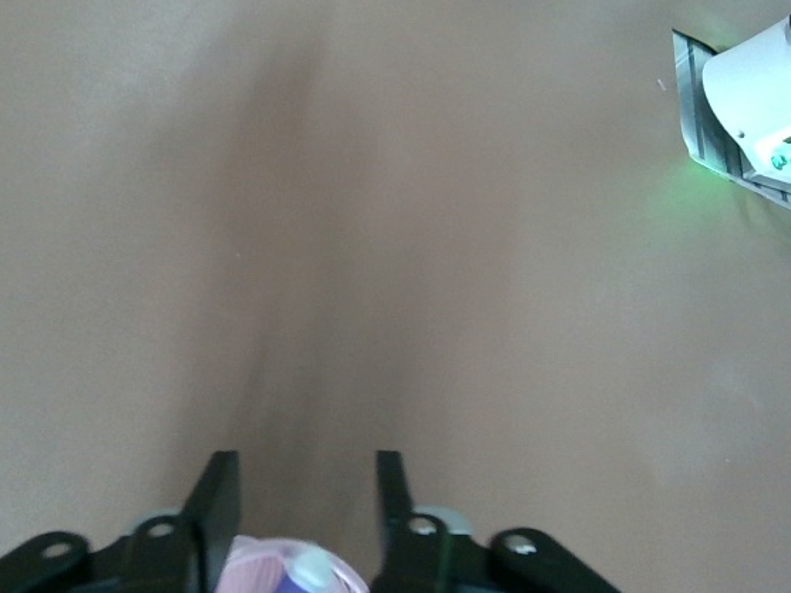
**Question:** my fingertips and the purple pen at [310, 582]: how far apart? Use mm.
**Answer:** approx. 64 millimetres

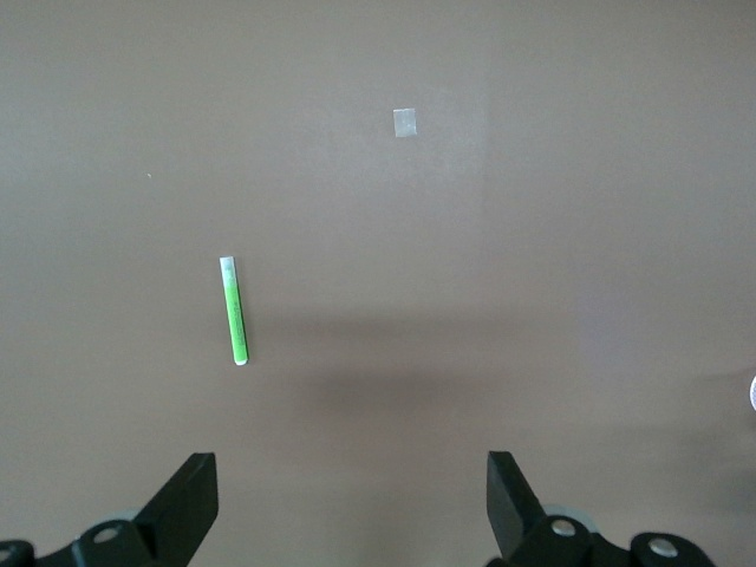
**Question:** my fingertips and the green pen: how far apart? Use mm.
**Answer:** approx. 416 millimetres

